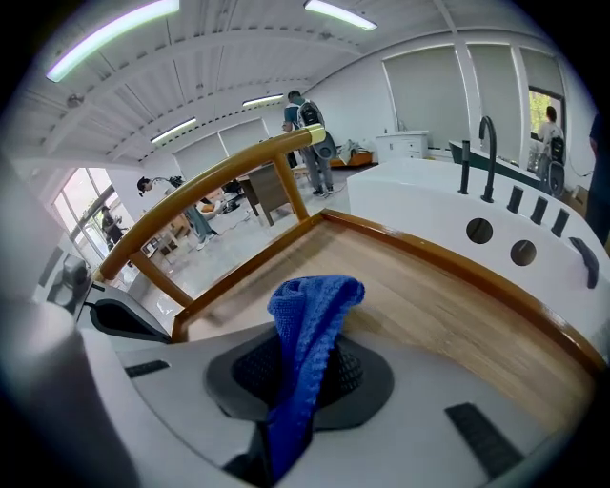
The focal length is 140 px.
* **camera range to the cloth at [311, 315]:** 8 cm
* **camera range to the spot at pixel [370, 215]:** 79 cm
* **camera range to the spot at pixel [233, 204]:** 370 cm
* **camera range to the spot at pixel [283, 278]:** 17 cm
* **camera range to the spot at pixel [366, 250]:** 15 cm
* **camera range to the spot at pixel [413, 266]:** 12 cm
